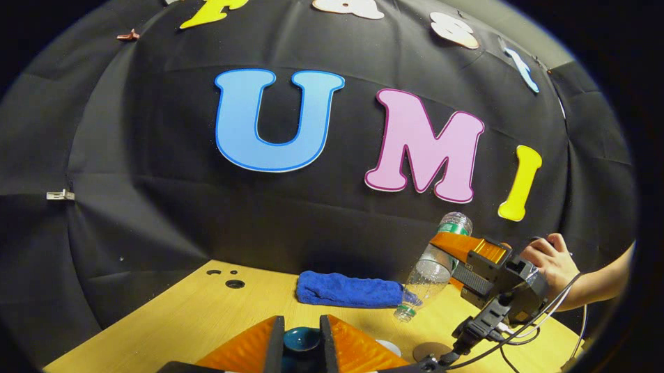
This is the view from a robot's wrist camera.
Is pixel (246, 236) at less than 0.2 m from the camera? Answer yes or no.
No
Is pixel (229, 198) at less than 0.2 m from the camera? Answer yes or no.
No
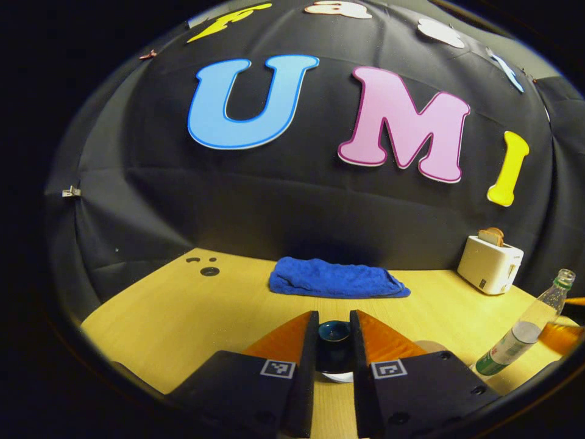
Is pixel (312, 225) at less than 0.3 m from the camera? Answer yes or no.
No
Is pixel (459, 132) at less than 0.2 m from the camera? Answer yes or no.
No
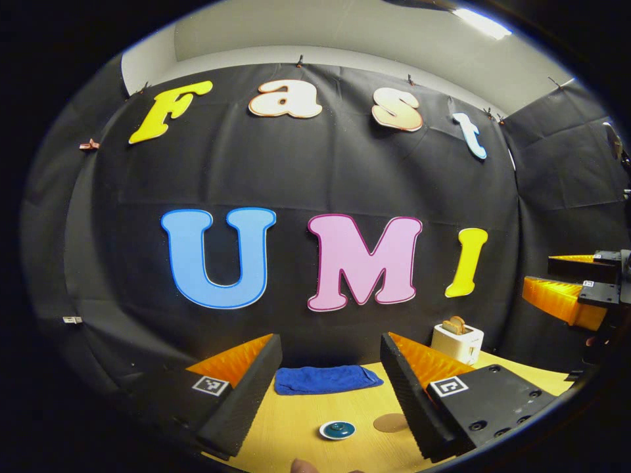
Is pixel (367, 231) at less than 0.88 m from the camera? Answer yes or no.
Yes
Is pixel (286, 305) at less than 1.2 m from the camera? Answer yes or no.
Yes
